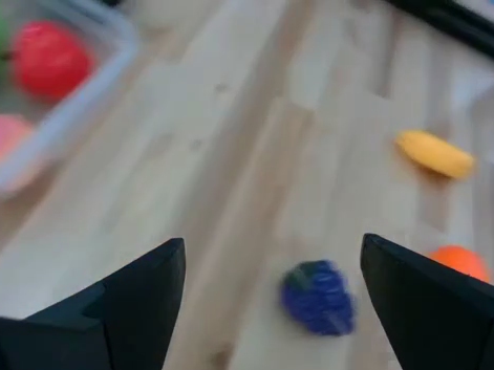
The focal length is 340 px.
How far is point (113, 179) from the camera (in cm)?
27.5
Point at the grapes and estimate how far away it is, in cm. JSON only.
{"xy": [318, 299], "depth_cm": 23.4}
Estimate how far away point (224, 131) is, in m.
0.329
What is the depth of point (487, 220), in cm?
37.9
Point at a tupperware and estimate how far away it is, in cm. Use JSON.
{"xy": [59, 125], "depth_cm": 21.3}
